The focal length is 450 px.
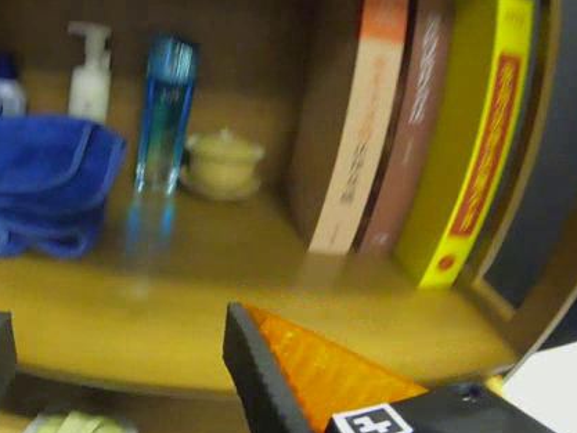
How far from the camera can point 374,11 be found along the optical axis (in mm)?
340

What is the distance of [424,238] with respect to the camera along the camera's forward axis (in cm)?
40.1

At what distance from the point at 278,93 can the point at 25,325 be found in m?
0.411

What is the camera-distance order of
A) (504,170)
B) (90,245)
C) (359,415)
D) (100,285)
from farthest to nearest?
(504,170) → (90,245) → (100,285) → (359,415)

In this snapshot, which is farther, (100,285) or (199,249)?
(199,249)

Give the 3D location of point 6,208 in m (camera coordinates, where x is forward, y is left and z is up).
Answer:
(0.272, 0.193, 0.001)

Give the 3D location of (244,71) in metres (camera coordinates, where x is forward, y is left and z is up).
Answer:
(0.504, 0.046, 0.192)

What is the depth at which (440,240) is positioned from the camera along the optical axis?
378 millimetres

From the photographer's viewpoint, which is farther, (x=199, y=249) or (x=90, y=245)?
(x=199, y=249)

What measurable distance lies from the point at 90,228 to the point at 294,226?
0.716 feet

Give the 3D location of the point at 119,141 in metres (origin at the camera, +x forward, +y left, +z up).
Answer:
(0.374, 0.148, 0.075)

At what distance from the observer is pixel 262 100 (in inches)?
20.67

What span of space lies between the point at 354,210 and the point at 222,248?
0.411 ft

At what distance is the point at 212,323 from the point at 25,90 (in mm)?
393

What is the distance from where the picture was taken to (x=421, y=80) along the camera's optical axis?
0.374 m

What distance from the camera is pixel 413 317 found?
0.344 m

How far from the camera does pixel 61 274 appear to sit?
0.286m

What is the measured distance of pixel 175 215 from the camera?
431 millimetres

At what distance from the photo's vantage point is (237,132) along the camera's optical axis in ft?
1.755

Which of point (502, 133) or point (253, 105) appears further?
point (253, 105)

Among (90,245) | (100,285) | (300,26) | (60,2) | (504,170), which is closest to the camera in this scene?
(100,285)

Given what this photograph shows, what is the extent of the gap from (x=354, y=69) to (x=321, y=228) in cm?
16.1

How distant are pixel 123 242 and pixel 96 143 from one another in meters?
0.102
